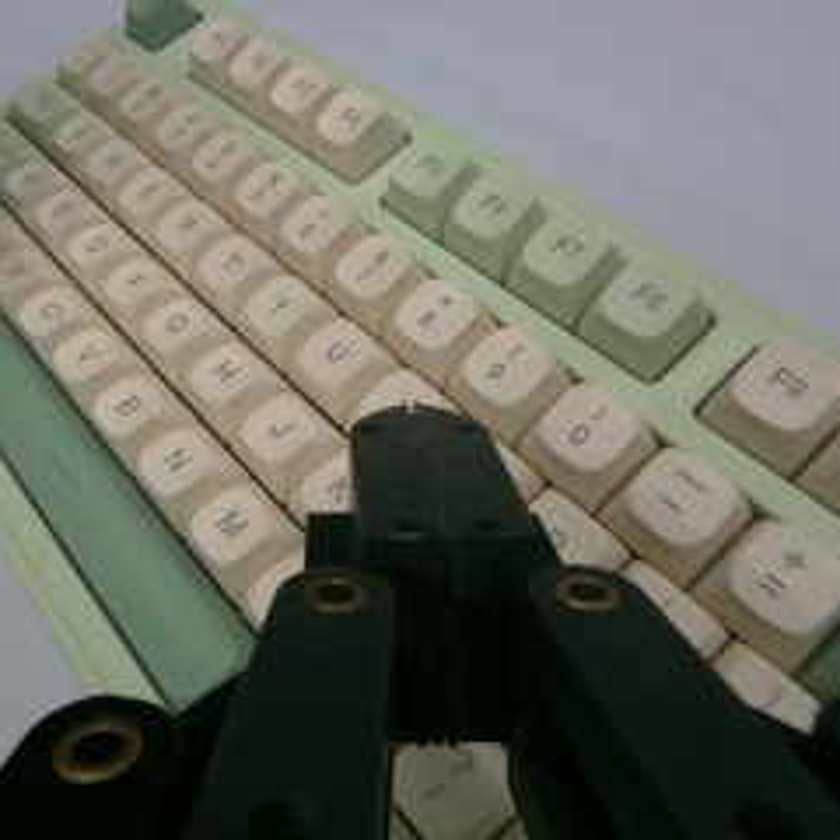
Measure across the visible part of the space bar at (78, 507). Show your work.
Actual span: about 1.8 cm
Opposite edges: (50, 527), (128, 473)
Span in the image = sqrt((128 - 50)^2 + (527 - 473)^2) = 95 px
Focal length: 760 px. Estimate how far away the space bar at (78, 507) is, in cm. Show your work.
Distance from the camera = focal length * actual span / span in the image = 760 * 1.8 / 95 = 14.4 cm
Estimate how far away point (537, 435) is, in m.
0.134
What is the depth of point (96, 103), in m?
0.219
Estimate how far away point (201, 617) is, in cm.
13.3
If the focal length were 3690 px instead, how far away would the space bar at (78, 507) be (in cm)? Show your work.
Distance from the camera = focal length * actual span / span in the image = 3690 * 1.8 / 95 = 69.9 cm
